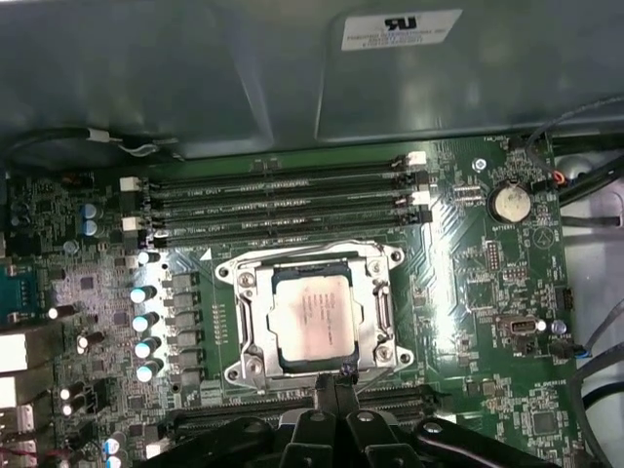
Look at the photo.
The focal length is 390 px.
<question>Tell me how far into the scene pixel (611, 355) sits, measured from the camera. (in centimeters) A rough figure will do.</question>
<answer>Approximately 18 cm</answer>
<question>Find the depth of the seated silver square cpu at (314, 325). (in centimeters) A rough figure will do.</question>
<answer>Approximately 21 cm</answer>
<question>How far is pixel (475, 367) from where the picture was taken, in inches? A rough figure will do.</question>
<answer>Approximately 8 in</answer>
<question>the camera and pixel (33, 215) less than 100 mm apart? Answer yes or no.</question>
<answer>No</answer>
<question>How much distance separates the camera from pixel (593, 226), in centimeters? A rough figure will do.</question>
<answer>Approximately 23 cm</answer>
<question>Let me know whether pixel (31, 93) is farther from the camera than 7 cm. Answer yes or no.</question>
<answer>Yes</answer>
